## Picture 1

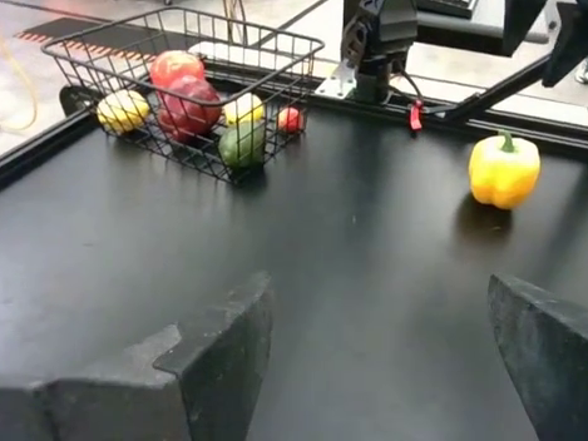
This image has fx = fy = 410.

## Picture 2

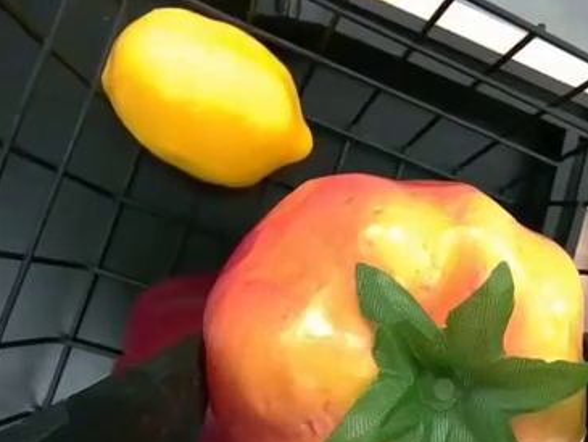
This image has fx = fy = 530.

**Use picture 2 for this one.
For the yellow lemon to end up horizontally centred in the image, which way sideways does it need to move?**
Right.

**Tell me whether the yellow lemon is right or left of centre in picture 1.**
Left.

